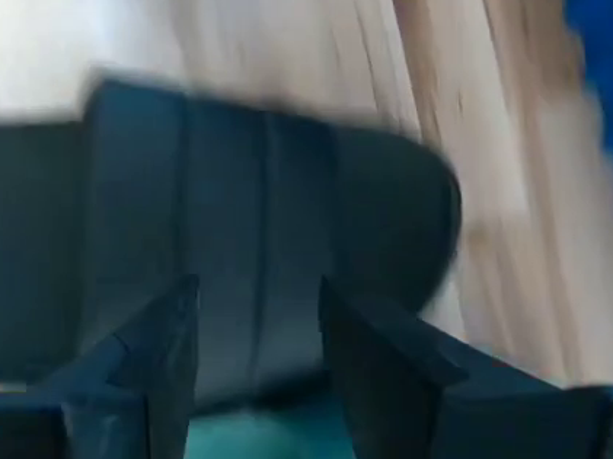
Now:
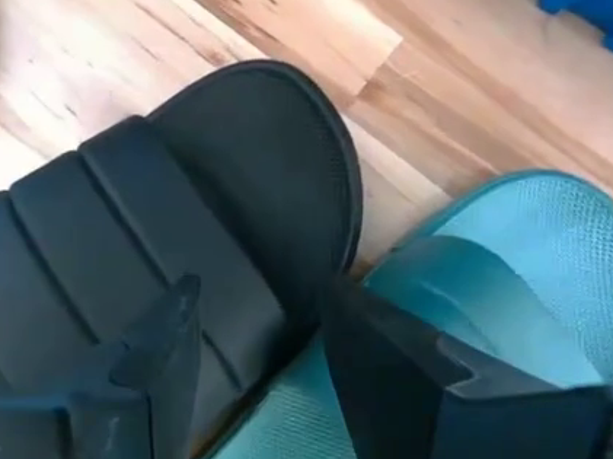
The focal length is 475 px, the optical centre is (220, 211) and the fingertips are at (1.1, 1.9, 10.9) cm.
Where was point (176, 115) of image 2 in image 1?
[348, 147]
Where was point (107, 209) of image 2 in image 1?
[258, 182]
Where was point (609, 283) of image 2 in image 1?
out of view
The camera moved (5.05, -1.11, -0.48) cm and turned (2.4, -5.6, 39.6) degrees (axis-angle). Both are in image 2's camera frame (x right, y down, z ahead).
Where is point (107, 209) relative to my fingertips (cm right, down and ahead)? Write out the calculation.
In image 1: (258, 182)
Lens distortion: small
With the camera's turn undone = (258, 182) rotated by (-2.4, 5.6, -39.6) degrees = (280, 167)
Disparity in x = 280 − 107 = 173 px
Pixels from centre = 280 − 220 = 60 px
Depth = (focal length × move right − pixels from centre × move ahead) / disparity = (475 × 5.05 − 60 × (-0.48)) / 173 = (2398.75 − (-28.8)) / 173 = 2427.55 / 173 = 14.0 cm
Right of the camera = (x − centre x) × depth / focal length = (107 − 220) × 14.0 / 475 = -3.3 cm
Down from the camera = (y − centre y) × depth / focal length = (209 − 211) × 14.0 / 475 = -0.1 cm
From the fingertips = (right, down, depth) − fingertips = (-3.3, -0.1, 14.0) − (1.1, 1.9, 10.9) = (-4.4, -2.0, 3.1) cm
Between the fingers? no
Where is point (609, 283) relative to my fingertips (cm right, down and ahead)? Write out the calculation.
In image 1: out of view, so can't triangulate
Depth by eye ≈ 16.9 cm
Right of the camera ≈ 14.0 cm
Down from the camera ≈ 2.6 cm
From the fingertips = (right, down, depth) − fingertips = (14.0, 2.6, 16.9) − (1.1, 1.9, 10.9) = (12.9, 0.7, 6.0) cm
Between the fingers? no
